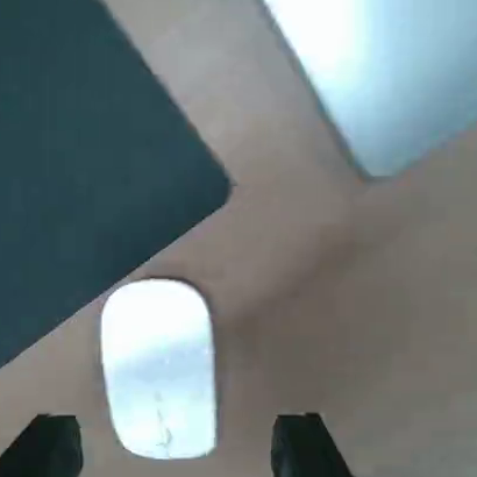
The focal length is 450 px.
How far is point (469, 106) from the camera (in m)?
0.196
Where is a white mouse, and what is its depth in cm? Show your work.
Position in the image: (155, 332)
Opposite edges: (103, 372), (214, 366)
Apparent size = √((214 - 103)² + (372 - 366)²) = 111 px
Physical size ≈ 6.0 cm
Depth = focal length · physical size / apparent size = 450 · 6.0 / 111 = 24.3 cm
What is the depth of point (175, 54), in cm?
20.4
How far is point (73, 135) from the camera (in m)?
0.218
